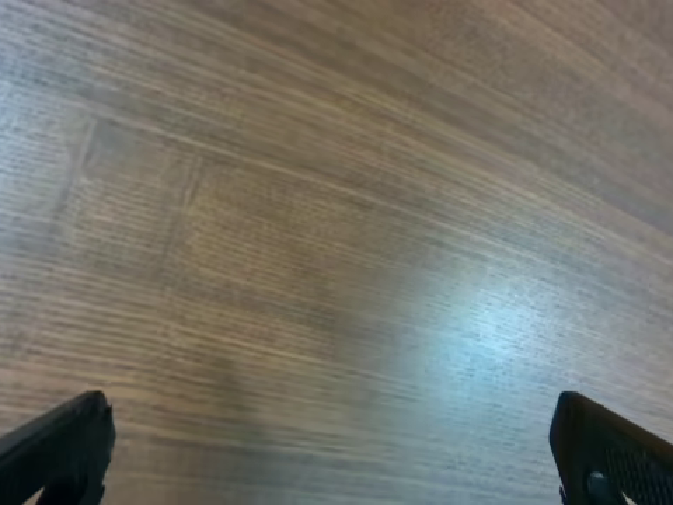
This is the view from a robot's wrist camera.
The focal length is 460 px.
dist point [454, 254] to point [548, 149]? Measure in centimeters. 7.4 cm
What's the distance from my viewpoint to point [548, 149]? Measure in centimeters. 22.2 cm
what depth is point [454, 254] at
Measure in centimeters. 20.6 cm
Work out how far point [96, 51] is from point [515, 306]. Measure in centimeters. 20.4 cm
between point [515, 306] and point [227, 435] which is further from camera Point [515, 306]
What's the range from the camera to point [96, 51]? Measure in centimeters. 15.1 cm
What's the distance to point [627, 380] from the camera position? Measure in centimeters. 25.1 cm
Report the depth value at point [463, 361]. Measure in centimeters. 21.1 cm
